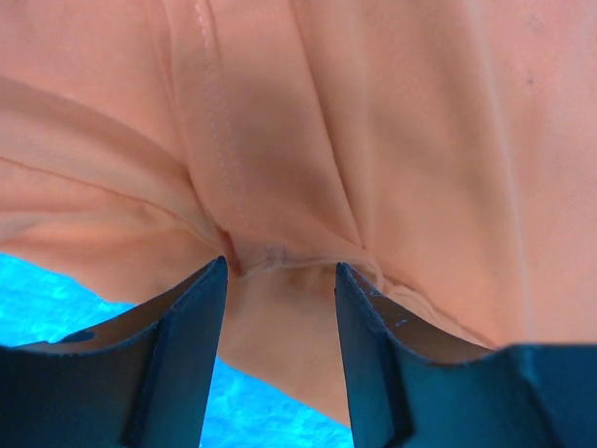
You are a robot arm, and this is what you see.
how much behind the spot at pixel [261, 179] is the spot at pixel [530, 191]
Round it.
Approximately 4 centimetres.

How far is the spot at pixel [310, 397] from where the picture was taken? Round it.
23 centimetres, roughly.

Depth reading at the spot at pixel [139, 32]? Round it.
Depth: 13 centimetres.

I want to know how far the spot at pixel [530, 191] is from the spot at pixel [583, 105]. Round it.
Close to 5 centimetres.

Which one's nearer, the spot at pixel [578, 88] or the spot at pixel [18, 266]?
The spot at pixel [18, 266] is closer to the camera.

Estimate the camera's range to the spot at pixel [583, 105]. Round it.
It's roughly 19 centimetres from the lens.

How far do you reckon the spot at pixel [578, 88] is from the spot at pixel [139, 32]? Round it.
20 centimetres

